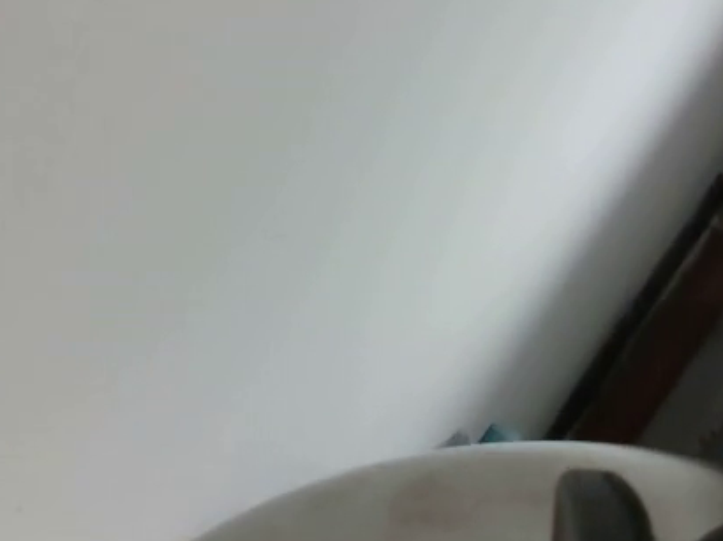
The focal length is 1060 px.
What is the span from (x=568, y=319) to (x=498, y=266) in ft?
1.70

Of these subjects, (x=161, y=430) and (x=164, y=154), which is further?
(x=161, y=430)

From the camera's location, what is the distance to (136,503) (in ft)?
2.31

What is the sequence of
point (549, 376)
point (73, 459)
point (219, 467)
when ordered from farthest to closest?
point (549, 376), point (219, 467), point (73, 459)

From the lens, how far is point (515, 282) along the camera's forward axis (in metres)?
1.19

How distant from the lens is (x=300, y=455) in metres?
0.92

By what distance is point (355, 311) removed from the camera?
82.9 cm

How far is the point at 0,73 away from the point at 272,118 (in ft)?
0.62

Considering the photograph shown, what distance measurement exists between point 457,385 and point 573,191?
261 mm

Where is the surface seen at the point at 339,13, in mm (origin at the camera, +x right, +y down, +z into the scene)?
(-12, -136, 563)

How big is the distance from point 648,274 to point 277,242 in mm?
1501

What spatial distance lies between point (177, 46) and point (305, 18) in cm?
9.2

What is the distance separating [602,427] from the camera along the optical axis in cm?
208.5

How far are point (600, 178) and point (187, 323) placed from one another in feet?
2.41

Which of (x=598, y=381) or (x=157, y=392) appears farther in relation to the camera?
(x=598, y=381)

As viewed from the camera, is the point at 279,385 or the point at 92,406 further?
the point at 279,385

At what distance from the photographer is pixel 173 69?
0.48m

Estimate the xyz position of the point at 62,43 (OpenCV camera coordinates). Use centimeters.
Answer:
(-11.5, -8.8, 41.5)

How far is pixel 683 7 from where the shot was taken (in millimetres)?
1099

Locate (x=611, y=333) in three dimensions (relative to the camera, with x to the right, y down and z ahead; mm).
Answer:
(487, 124, 2077)

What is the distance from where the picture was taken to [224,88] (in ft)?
1.70

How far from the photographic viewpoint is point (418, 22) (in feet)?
2.11

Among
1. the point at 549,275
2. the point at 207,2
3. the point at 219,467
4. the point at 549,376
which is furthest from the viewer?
the point at 549,376
